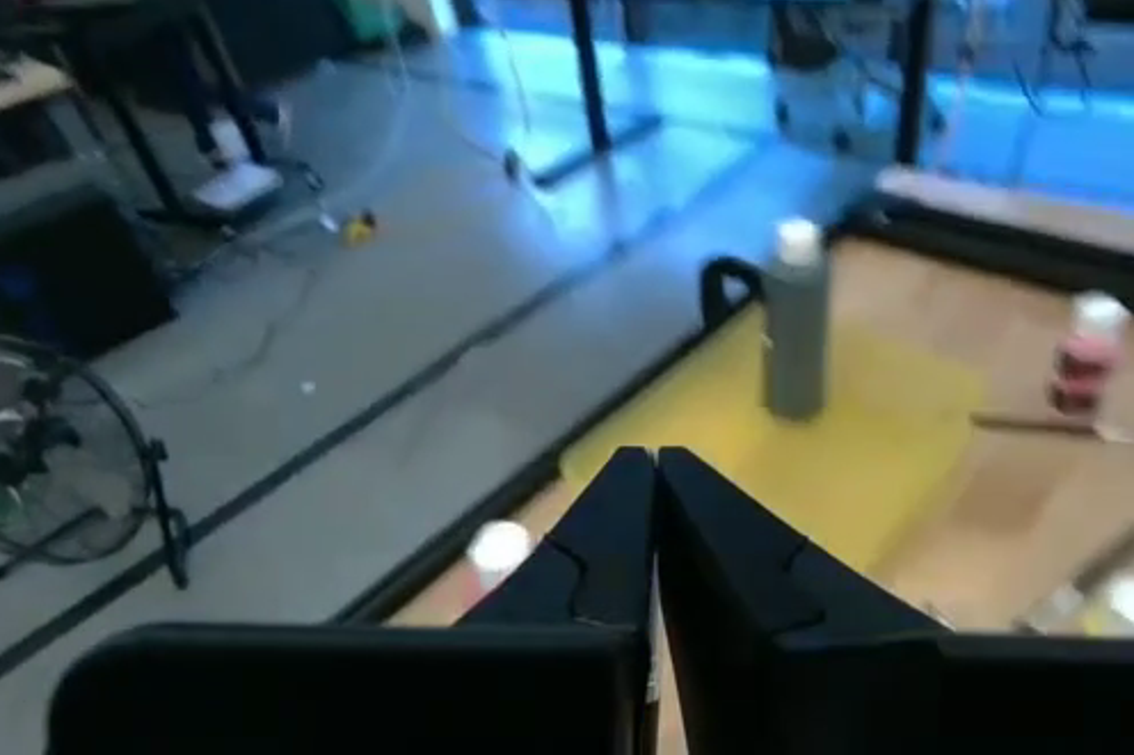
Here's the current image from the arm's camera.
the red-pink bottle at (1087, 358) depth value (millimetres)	514
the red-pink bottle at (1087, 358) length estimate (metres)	0.092
